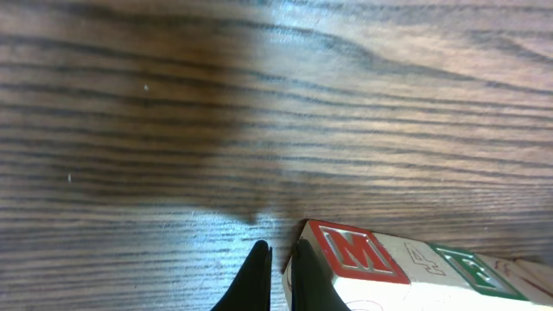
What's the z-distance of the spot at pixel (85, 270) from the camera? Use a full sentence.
The spot at pixel (85, 270) is at a depth of 10.0 centimetres.
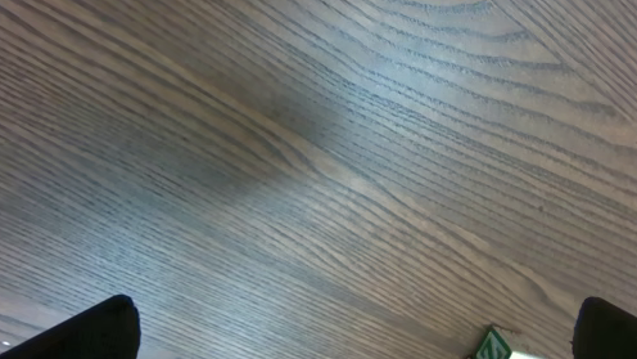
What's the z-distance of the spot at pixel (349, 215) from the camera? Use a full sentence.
The spot at pixel (349, 215) is at a depth of 25.7 centimetres.
